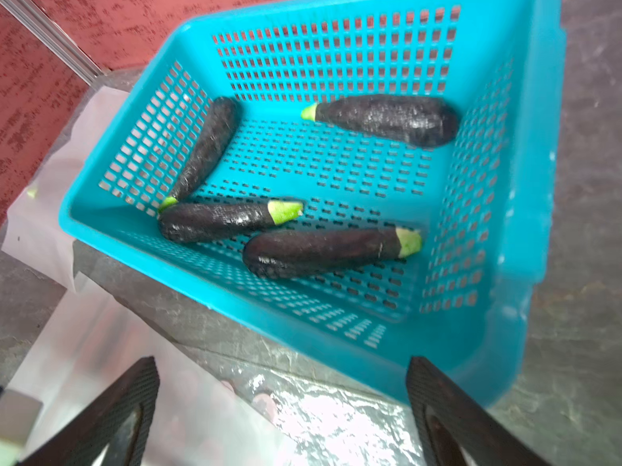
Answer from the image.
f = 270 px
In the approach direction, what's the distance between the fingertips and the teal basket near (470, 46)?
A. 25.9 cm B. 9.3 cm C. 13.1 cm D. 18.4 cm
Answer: D.
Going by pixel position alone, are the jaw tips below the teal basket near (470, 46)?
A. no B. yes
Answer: B.
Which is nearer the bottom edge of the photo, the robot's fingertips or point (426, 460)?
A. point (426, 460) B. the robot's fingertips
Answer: A.
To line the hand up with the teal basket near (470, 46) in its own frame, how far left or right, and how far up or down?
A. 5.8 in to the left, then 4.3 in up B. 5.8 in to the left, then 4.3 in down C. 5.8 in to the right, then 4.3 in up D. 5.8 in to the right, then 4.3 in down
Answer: C.
